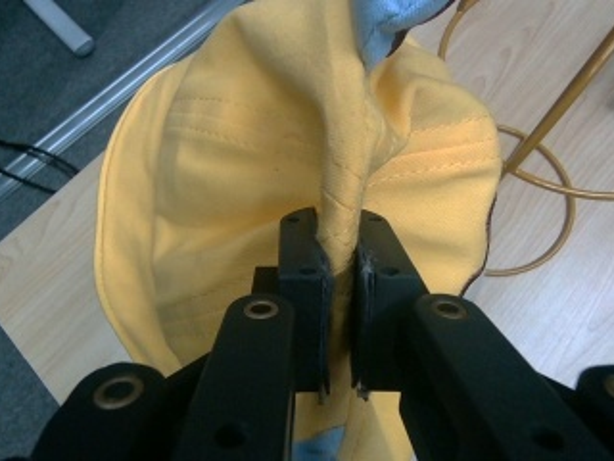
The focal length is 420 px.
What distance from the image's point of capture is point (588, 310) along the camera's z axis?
1.223 feet

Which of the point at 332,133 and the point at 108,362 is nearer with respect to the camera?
the point at 332,133

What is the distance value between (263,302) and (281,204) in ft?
0.23

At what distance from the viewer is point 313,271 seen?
8.2cm

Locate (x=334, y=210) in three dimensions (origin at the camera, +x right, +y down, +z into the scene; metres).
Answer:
(0.006, -0.004, 0.090)

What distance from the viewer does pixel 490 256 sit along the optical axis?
0.39 meters

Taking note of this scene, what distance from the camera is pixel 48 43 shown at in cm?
130.2

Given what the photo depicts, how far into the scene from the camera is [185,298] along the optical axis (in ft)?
0.48

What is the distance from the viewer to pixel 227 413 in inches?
2.02

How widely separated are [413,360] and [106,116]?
52.41 inches

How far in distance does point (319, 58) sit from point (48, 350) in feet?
1.34

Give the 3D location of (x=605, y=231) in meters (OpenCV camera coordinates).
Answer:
(0.277, 0.001, 0.395)

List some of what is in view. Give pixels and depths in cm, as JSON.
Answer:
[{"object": "yellow hat", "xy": [288, 164], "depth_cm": 13.8}]

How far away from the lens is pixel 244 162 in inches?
5.69

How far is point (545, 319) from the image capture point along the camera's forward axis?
1.219 feet

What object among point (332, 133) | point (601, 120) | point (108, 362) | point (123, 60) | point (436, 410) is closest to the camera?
point (436, 410)

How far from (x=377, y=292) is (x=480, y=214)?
0.268ft

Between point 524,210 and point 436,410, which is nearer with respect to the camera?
point 436,410
